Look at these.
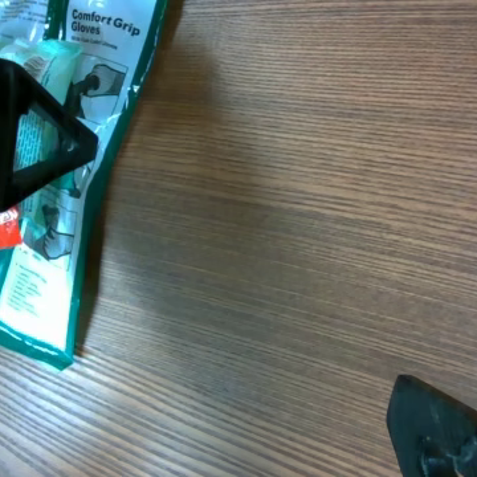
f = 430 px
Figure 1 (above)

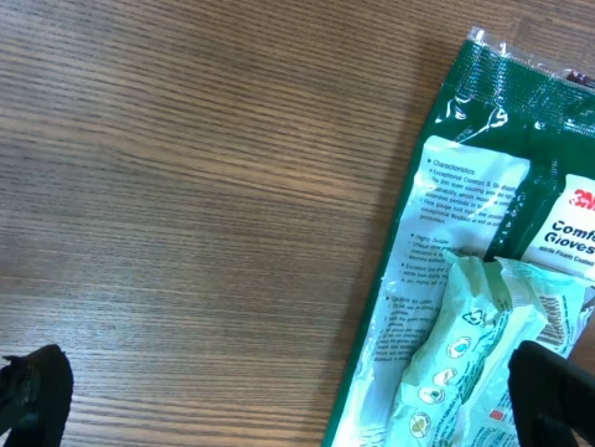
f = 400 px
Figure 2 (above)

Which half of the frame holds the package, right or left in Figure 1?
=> left
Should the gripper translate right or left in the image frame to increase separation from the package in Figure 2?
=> left
